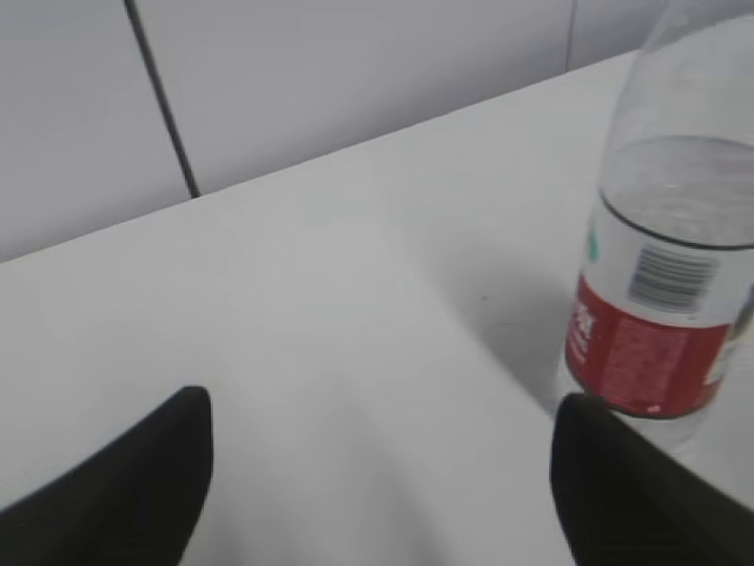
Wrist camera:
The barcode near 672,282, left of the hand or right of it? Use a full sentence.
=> Relative to the end effector, the barcode near 672,282 falls on the right.
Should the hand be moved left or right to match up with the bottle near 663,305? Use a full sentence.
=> The bottle near 663,305 is positioned to the gripper's right.
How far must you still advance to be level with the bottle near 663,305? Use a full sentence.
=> In the pointing direction, the distance still to close between the jaws and the bottle near 663,305 is 7.3 cm.
